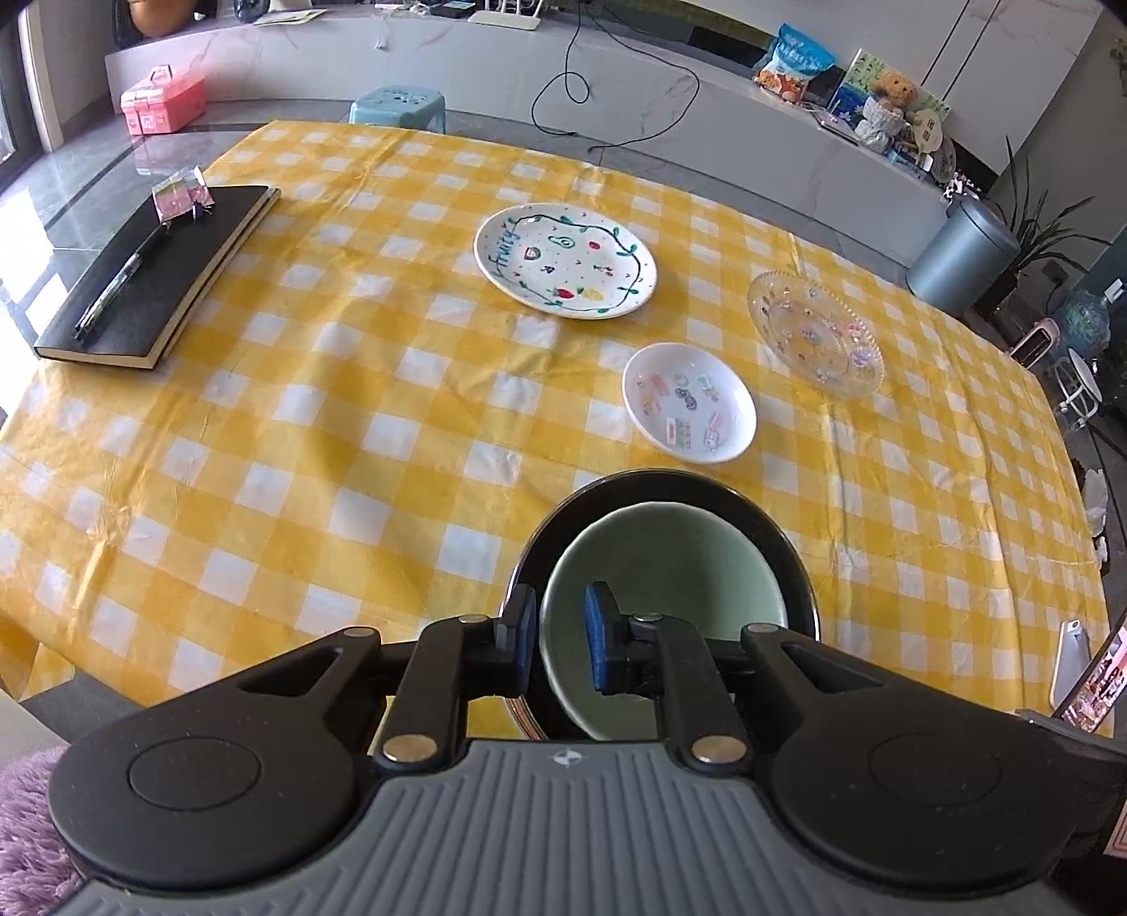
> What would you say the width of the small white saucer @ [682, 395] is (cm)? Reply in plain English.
Something like 9.8 cm.
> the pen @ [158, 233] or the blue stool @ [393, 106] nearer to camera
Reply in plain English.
the pen
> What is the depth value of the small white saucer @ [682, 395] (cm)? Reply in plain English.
35.5 cm or so.
